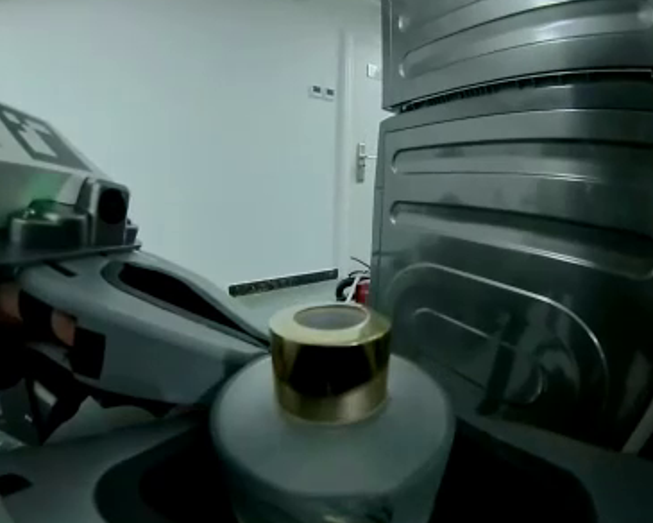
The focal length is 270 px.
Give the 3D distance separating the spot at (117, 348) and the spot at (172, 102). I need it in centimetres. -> ~189.9 cm
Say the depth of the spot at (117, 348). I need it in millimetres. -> ~74 mm
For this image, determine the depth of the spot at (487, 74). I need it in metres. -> ~0.298 m
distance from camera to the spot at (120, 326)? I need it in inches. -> ~2.9 in
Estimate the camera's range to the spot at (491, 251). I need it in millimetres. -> ~336 mm
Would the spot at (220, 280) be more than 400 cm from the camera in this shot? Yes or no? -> no
